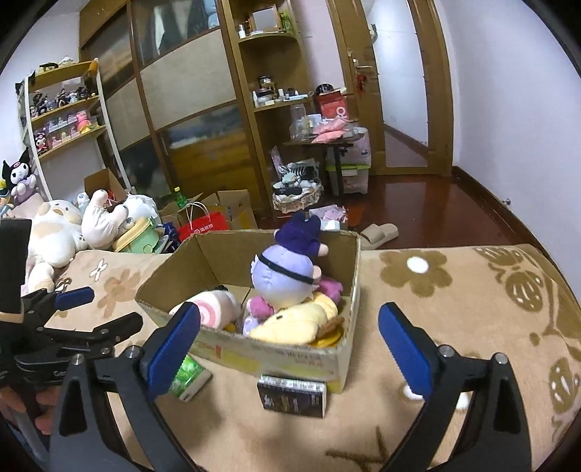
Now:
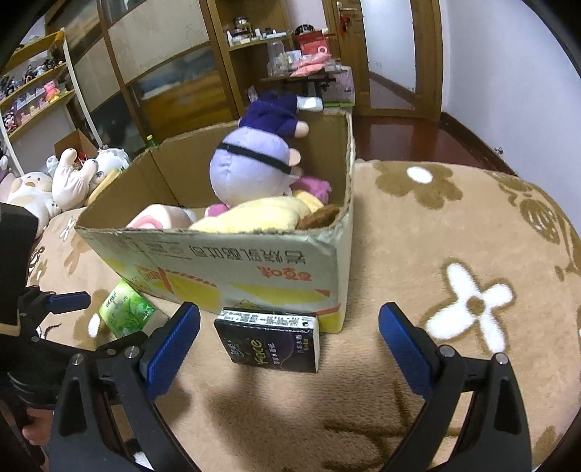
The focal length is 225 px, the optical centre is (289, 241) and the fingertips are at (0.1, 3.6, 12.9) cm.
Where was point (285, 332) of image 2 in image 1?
[304, 393]
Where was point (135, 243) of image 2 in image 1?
[205, 333]
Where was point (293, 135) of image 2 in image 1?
[317, 255]
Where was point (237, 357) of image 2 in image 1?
[269, 406]
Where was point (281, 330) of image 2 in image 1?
[302, 392]
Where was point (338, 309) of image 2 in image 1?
[340, 380]
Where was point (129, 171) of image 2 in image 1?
[177, 253]
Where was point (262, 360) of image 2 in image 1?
[287, 409]
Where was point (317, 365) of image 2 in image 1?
[323, 413]
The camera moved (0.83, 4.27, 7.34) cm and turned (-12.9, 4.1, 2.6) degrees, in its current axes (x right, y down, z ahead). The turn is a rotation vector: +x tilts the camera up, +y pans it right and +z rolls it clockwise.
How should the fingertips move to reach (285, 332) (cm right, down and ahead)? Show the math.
Same point in image 1: (304, 393)
Lens distortion: too large to triangulate
Depth by eye: about 11.8 cm
Right of the camera: about -0.2 cm
Down from the camera: about 5.1 cm
From the fingertips = (right, down, depth) - fingertips = (-0.2, 5.1, 11.8) - (0.1, 3.6, 12.9) = (-0.3, 1.5, -1.1) cm
Is that point where the fingertips would close? maybe
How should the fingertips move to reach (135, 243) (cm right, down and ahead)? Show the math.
Same point in image 1: (205, 333)
Lens distortion: too large to triangulate
Depth by eye: about 11.3 cm
Right of the camera: about -9.3 cm
Down from the camera: about 0.1 cm
From the fingertips = (right, down, depth) - fingertips = (-9.3, 0.1, 11.3) - (0.1, 3.6, 12.9) = (-9.4, -3.5, -1.6) cm
Is that point where the fingertips would close? no
